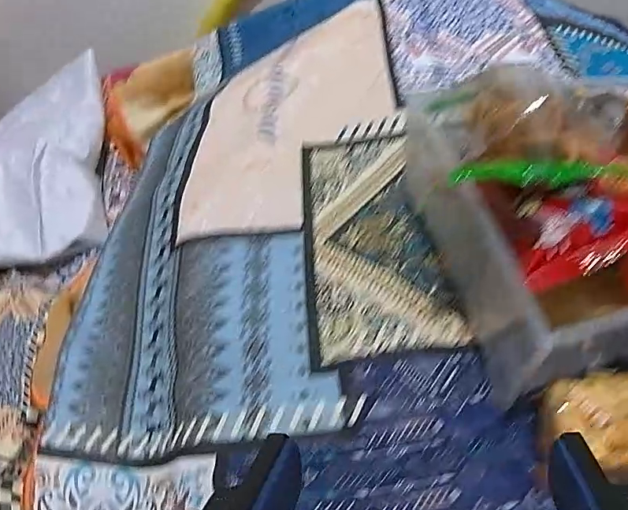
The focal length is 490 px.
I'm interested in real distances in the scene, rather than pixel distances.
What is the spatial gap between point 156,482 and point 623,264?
0.253 meters

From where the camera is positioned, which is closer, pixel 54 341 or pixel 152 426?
pixel 152 426

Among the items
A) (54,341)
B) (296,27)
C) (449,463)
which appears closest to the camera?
(449,463)

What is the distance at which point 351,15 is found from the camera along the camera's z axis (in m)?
0.454

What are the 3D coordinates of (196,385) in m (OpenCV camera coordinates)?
(-0.066, 0.068, 0.253)

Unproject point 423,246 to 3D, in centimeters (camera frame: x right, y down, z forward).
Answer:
(6.5, -0.6, 28.6)

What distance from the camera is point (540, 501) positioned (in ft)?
0.560

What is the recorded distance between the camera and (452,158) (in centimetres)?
21.6

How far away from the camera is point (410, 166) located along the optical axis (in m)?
0.287

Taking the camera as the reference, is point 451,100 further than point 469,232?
Yes

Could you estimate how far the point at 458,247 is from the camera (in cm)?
23.1

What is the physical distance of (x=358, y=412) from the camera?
22.3cm

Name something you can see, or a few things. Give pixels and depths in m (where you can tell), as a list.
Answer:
- cracker pack (624, 425): 0.160 m
- patterned cloth (238, 283): 0.289 m
- clear bin (522, 314)

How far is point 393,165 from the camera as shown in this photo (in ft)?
1.110

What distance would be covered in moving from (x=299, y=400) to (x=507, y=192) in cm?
14.0

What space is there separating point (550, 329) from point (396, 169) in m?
0.198

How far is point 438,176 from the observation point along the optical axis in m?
0.234

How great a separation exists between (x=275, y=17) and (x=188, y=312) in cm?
42.4
